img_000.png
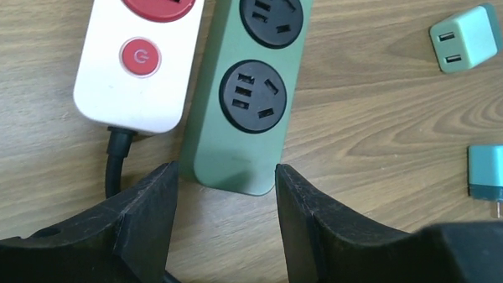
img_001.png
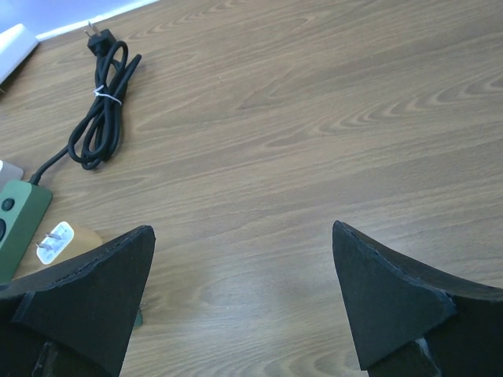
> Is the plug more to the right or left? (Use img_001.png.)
left
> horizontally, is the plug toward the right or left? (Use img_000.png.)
right
